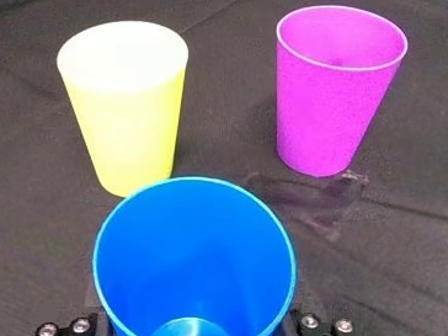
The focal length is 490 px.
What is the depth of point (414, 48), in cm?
38.1
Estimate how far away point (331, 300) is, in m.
0.225
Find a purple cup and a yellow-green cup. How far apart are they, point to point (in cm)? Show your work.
Purple cup: at (340, 52), depth ≈ 27.8 cm
Yellow-green cup: at (123, 67), depth ≈ 26.5 cm
Offset across the image ≈ 12.4 cm
Depth offset = 27.8 − 26.5 = 1.3 cm
Distance = √(offset across the image² + depth offset²) = √(12.4² + 1.3²) = 12.5 cm
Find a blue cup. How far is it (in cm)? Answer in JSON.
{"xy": [195, 266], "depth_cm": 18.5}
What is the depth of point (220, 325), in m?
0.197
